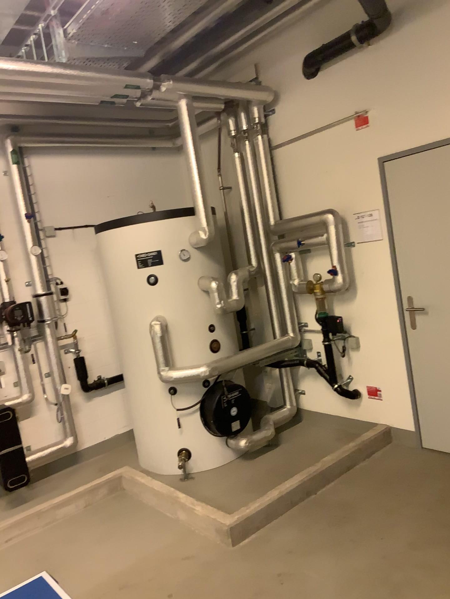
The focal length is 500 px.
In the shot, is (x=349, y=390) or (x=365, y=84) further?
(x=349, y=390)

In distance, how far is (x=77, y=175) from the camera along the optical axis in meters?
4.41

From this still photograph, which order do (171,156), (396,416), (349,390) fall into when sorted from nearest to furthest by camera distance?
(396,416) < (349,390) < (171,156)

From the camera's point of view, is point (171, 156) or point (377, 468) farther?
point (171, 156)

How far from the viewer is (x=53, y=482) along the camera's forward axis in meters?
3.80

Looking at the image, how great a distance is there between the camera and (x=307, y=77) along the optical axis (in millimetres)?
3529

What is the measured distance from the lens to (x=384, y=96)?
3.23 m

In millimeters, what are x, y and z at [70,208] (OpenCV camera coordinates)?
(-1341, -741, 4359)

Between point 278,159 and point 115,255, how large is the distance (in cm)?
152

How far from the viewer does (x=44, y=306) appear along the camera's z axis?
13.4 feet

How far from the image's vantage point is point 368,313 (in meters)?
3.66

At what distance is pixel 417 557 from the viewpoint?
7.86ft

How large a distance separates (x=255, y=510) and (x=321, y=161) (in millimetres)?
2448

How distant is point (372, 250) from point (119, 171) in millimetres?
2484

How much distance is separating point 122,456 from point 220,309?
5.22ft

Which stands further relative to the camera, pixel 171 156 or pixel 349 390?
pixel 171 156

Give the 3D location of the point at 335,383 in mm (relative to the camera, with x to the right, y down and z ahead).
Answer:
(902, 737, 4047)

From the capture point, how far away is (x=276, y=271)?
4180 millimetres

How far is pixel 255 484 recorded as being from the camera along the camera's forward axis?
10.9ft

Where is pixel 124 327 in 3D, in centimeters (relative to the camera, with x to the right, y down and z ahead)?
(-76, 26, 378)

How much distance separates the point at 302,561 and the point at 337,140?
2.70 m

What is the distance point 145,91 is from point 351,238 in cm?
175

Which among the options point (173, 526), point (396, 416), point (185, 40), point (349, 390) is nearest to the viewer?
point (173, 526)
